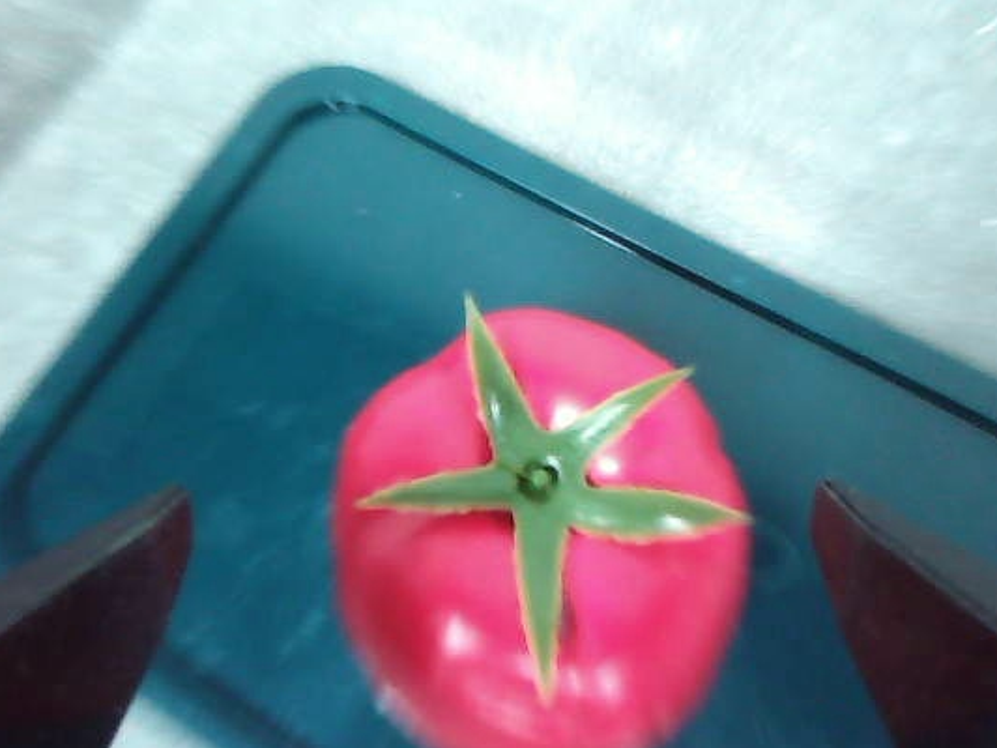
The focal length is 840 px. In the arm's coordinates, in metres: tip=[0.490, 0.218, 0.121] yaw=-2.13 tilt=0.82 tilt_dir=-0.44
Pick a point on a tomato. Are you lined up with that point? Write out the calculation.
Tomato: at (541, 552)
Going straight down, the gripper lands at: (513, 520)
Offset right in the picture ≈ 0.004 m
Offset up in the picture ≈ -0.005 m
Picture right, in the arm's axes = (cos(yaw), sin(yaw)) = (cos(-2.13), sin(-2.13)) = (-0.531, -0.848)
Picture up, in the arm's axes = (-sin(yaw), cos(yaw)) = (0.848, -0.531)
Move = offset right * picture right + offset up * picture up = 0.004 * (-0.531, -0.848) + (-0.005) * (0.848, -0.531) = (-0.006, -0.001) m
New position = tip + move = (0.490, 0.218) + (-0.006, -0.001) = (0.484, 0.217) m
Length of the move = sqrt((-0.006)^2 + (-0.001)^2) = 0.006 m
Lined up (within 0.02 m)? 0.006 < 0.02, so yes
